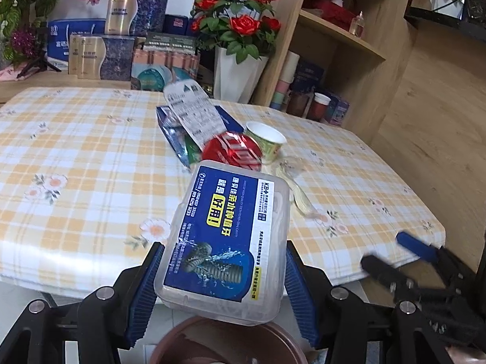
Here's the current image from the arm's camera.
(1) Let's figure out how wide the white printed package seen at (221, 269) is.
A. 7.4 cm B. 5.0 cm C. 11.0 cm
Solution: B
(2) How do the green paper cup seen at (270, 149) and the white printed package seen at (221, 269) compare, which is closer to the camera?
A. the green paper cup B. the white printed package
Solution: B
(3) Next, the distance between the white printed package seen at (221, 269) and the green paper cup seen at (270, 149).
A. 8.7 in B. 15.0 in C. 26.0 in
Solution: B
